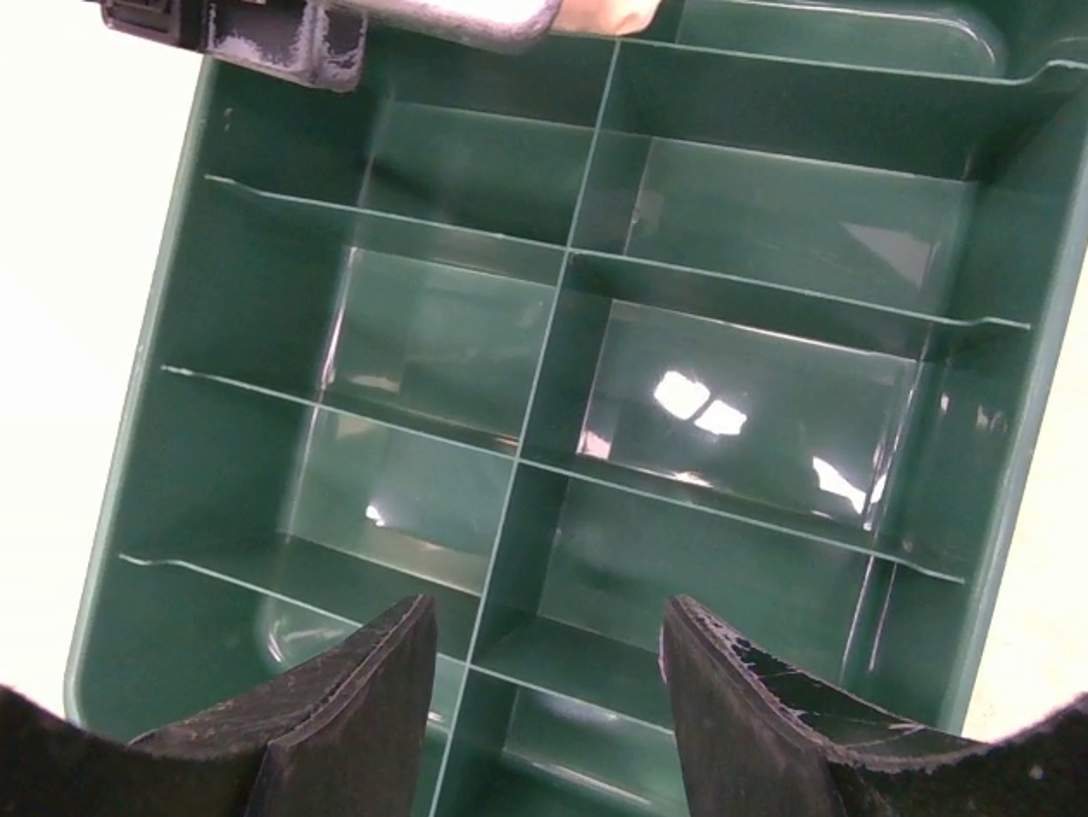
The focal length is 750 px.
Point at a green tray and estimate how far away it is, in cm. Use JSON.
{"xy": [607, 311], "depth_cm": 26.5}
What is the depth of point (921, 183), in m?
0.242
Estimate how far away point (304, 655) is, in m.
0.289
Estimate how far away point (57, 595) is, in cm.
33.1
